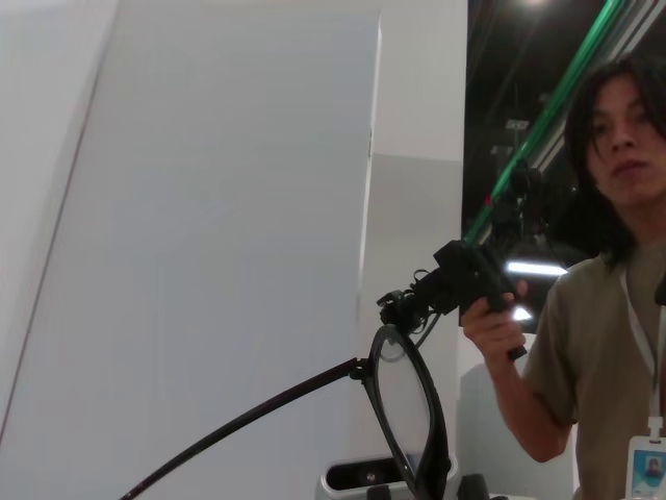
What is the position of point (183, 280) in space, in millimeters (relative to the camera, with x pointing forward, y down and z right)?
(749, 33, -168)

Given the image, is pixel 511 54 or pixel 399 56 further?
pixel 511 54

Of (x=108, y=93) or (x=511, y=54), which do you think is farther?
(x=511, y=54)

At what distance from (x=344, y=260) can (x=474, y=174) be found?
398.6cm

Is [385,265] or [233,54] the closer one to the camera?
[233,54]

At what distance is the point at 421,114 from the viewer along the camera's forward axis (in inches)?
77.91

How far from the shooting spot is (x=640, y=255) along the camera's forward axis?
94.5 cm

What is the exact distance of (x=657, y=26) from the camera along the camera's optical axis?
2.425 meters

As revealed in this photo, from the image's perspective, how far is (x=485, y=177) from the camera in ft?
14.934

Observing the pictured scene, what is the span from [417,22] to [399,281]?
3.025 feet

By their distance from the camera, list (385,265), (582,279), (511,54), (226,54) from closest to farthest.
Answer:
1. (226,54)
2. (582,279)
3. (385,265)
4. (511,54)

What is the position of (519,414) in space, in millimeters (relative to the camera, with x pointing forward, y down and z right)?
(1030, 260, 313)

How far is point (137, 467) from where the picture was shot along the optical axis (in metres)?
0.686

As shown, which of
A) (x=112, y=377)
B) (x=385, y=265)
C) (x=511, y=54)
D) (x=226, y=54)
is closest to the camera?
(x=112, y=377)

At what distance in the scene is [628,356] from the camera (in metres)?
0.925

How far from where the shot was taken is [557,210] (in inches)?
44.52

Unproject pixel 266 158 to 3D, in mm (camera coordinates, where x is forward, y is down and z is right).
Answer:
(803, -120, -75)

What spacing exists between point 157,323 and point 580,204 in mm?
776

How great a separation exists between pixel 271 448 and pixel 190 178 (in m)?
0.339

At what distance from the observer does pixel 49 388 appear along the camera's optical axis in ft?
2.324

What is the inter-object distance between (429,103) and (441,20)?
0.334m

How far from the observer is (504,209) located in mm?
1160

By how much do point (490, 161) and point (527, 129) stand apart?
1.137 feet
